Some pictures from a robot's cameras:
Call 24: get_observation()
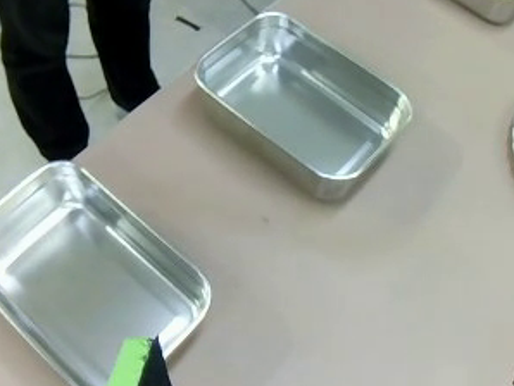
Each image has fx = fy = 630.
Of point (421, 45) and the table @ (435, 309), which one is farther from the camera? point (421, 45)
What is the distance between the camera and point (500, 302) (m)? about 0.525m
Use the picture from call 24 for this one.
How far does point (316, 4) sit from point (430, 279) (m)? about 0.348m
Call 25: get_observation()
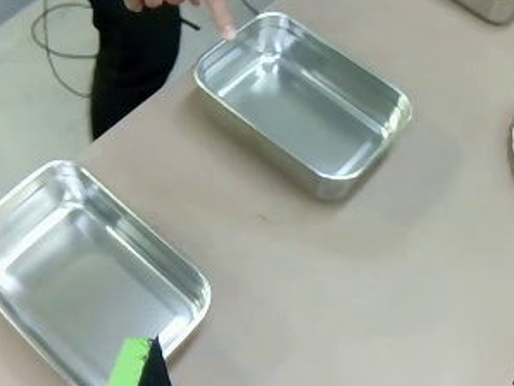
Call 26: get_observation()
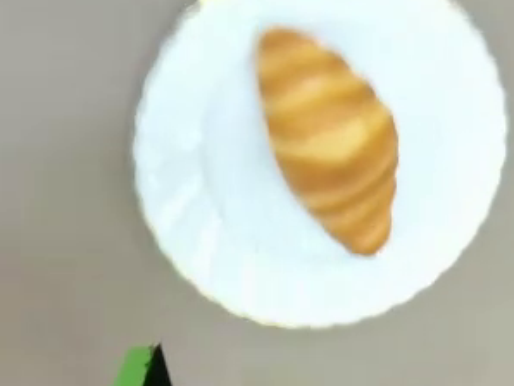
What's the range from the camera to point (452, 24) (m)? about 0.345m
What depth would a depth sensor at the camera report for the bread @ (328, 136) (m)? about 0.317m
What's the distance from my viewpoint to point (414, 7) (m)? about 0.339m
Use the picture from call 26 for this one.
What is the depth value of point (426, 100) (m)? about 0.359m
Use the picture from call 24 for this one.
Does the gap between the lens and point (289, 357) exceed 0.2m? yep
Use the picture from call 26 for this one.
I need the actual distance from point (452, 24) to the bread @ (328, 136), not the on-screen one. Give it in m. about 0.108m
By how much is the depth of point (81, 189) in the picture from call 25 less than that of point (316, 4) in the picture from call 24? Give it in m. 0.187m
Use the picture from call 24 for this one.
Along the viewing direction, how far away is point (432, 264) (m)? about 0.541m
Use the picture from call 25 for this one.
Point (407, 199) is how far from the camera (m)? about 0.574m
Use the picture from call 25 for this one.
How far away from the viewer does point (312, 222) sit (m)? about 0.554m
